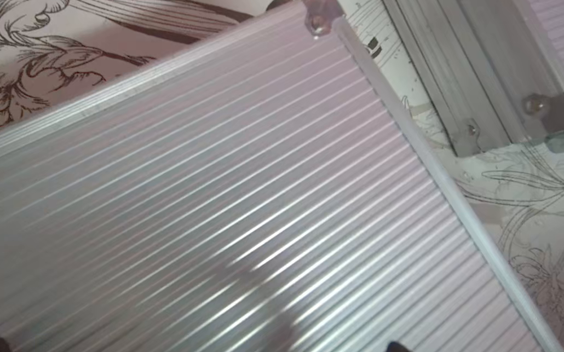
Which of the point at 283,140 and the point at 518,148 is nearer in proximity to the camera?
the point at 283,140

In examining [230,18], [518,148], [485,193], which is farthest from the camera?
[518,148]

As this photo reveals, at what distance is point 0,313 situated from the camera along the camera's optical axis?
8.8 centimetres

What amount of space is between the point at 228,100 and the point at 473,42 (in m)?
0.16

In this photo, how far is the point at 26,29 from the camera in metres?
0.16

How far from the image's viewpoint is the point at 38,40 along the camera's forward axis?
0.16 metres

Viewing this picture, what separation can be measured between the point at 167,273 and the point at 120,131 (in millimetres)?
45

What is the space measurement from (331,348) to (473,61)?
0.18 m

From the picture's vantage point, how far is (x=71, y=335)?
0.10 m

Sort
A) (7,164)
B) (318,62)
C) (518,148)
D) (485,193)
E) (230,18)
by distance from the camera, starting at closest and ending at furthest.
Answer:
(7,164) → (318,62) → (230,18) → (485,193) → (518,148)

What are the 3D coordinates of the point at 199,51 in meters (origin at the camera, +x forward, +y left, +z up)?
(0.128, 0.030, 0.042)

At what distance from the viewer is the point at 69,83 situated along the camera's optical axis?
0.537 feet

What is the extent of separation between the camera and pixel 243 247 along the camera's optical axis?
12.2 cm

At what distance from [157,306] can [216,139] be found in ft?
0.17

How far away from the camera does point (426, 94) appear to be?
0.26m

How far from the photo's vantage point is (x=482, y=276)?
15.6 centimetres

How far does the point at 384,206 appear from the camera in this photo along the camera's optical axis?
0.14 meters

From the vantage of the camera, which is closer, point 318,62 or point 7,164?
point 7,164

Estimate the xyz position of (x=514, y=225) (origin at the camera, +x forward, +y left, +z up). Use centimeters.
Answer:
(26.5, -13.6, -2.7)

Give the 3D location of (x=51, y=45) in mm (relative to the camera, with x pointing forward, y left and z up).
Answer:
(163, 116, 62)

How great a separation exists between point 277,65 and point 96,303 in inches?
3.86

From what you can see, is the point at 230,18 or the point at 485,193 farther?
the point at 485,193

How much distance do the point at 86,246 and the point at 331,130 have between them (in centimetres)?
9.3
